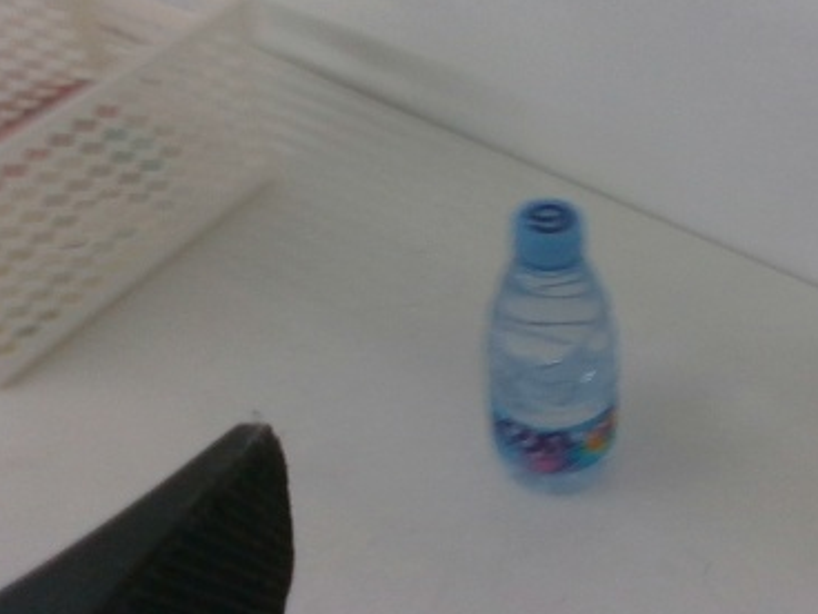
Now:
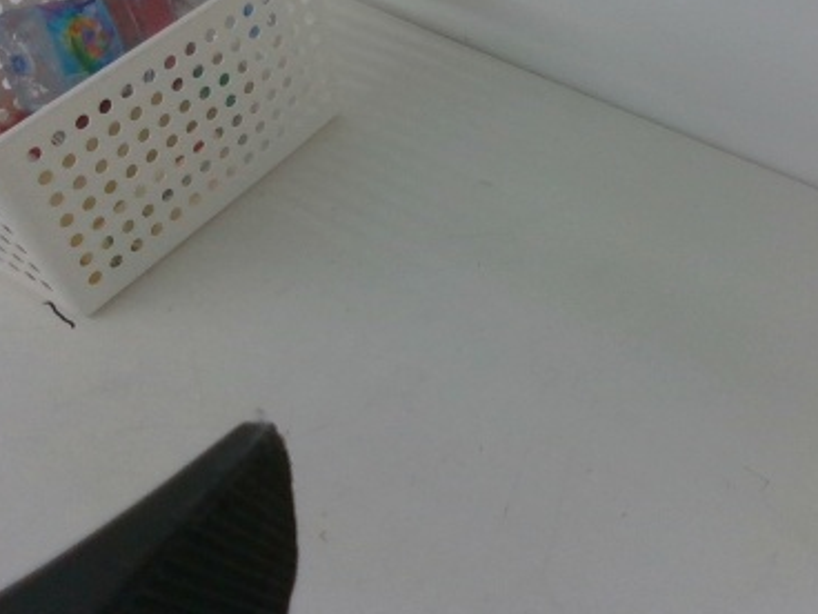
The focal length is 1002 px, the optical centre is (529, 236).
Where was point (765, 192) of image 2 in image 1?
[700, 259]
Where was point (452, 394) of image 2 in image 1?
[383, 471]
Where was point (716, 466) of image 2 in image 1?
[657, 542]
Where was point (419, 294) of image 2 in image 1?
[349, 365]
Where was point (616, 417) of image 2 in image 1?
[554, 492]
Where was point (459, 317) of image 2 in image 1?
[391, 388]
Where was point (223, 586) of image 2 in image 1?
on the gripper
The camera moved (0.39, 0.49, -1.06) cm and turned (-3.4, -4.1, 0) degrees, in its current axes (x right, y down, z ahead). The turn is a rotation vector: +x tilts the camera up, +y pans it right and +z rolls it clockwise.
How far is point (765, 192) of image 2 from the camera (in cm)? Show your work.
Match in image 1: (700, 259)
Lens distortion: small
With the camera's turn undone = (700, 259) rotated by (3.4, 4.1, 0) degrees = (775, 199)
Disparity in x = 775 - 765 = 10 px
Pixels from centre = 775 - 529 = 246 px
Depth = (focal length × move right - pixels from centre × move ahead) / disparity = (1002 × 0.39 - 246 × (-1.06)) / 10 = (390.78 - (-260.76)) / 10 = 651.54 / 10 = 65.2 cm
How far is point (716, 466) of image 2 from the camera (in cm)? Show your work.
Match in image 1: (657, 542)
Lens distortion: small
With the camera's turn undone = (657, 542) rotated by (3.4, 4.1, 0) degrees = (728, 481)
Disparity in y = 481 - 466 = 15 px
Pixels from centre = 481 - 236 = 245 px
Depth = (focal length × move down - pixels from centre × move ahead) / disparity = (1002 × 0.49 - 245 × (-1.06)) / 15 = (490.98 - (-259.7)) / 15 = 750.68 / 15 = 50.0 cm
